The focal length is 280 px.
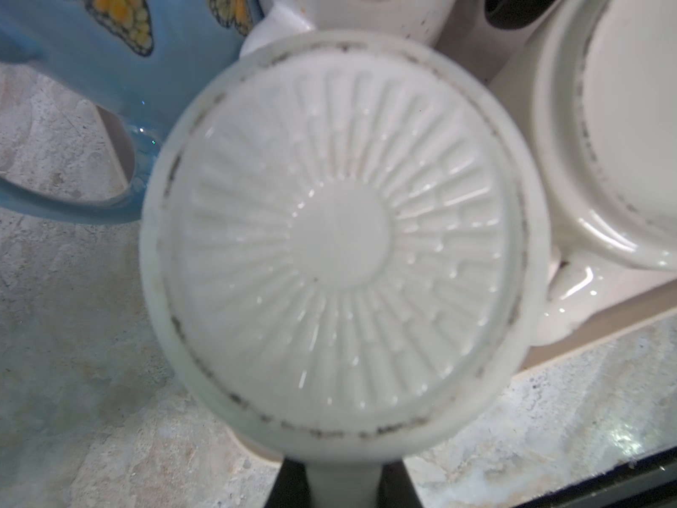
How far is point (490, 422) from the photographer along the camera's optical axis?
0.154 metres

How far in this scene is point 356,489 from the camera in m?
0.060

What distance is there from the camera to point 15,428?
0.558ft

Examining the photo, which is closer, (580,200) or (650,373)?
(580,200)

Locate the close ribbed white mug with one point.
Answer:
[341, 237]

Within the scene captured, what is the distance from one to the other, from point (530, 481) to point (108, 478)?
24.4 centimetres

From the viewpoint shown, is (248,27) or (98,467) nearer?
(248,27)

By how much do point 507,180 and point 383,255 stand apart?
0.028m

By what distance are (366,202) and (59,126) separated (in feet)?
0.657

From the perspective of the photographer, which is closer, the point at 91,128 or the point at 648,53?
the point at 648,53

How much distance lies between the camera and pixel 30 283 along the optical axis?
168 millimetres

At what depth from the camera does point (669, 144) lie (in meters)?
0.069

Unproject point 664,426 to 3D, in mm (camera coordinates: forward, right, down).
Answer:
(149, 176, 87)

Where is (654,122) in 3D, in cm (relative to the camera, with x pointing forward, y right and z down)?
(6.9, 7.6, -3.0)

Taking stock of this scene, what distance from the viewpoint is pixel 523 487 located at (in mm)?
154

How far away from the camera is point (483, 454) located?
0.508ft

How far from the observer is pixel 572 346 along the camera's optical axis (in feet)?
0.450

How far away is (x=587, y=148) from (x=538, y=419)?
0.479 feet
